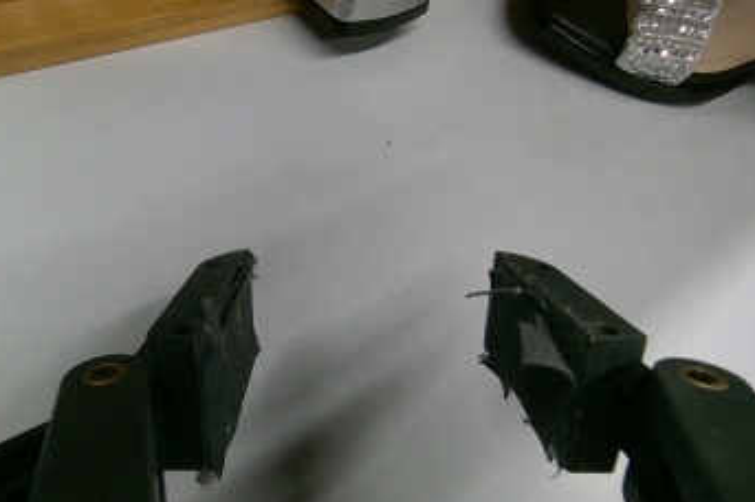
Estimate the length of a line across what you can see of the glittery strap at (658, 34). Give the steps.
Physical span ≈ 3.3 cm
Edges: (627, 27), (706, 46)
Apparent span = √((706 − 627)² + (46 − 27)²) = 81 px
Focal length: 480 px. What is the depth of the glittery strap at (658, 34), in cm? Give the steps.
Distance = focal length × physical span / apparent span = 480 × 3.3 / 81 = 19.6 cm
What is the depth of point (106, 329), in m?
0.119
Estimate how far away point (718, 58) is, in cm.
21.7
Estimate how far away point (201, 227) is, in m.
0.138
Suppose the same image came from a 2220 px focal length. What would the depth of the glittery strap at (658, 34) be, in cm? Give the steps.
Distance = focal length × physical span / apparent span = 2220 × 3.3 / 81 = 90.4 cm
